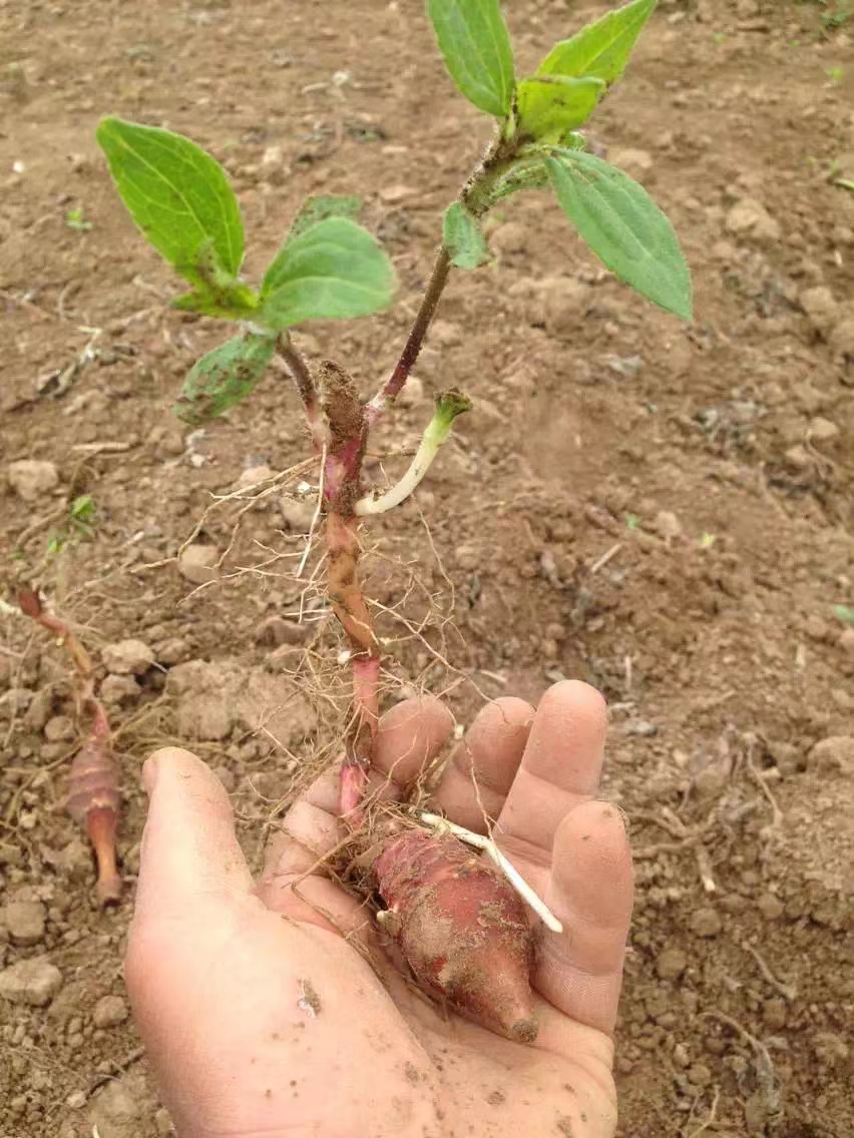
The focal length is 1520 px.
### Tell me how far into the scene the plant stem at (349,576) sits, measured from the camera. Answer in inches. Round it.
Around 17 in.

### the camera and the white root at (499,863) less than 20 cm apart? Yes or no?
No.

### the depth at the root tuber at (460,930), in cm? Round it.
Around 42 cm.

